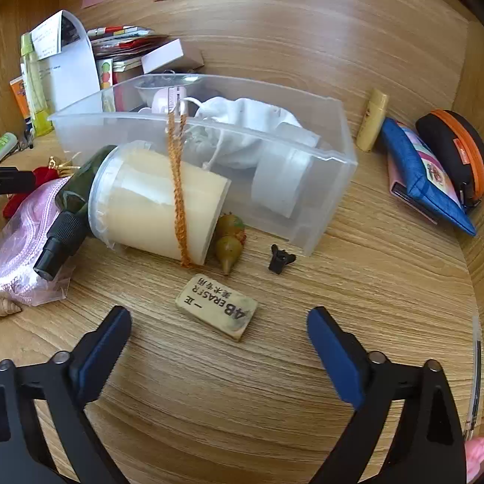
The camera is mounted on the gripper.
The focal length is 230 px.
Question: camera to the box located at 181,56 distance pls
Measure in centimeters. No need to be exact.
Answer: Approx. 24 centimeters.

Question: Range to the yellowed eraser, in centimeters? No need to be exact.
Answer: Approx. 12 centimeters.

